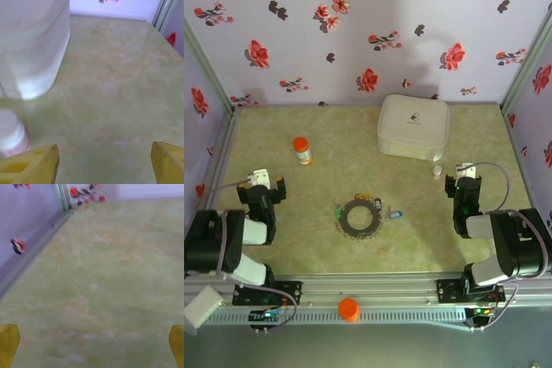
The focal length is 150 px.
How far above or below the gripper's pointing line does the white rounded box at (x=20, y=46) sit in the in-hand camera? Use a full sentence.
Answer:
In the gripper's frame, the white rounded box at (x=20, y=46)'s up/down displacement from the approach line is 0.052 m up.
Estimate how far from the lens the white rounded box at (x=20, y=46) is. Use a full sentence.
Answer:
The distance from the camera to the white rounded box at (x=20, y=46) is 0.144 m.
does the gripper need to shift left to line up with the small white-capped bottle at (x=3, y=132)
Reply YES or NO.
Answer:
YES.
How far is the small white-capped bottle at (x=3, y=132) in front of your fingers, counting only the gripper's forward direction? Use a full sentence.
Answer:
The gripper's remaining advance to be level with the small white-capped bottle at (x=3, y=132) is 0.020 m.
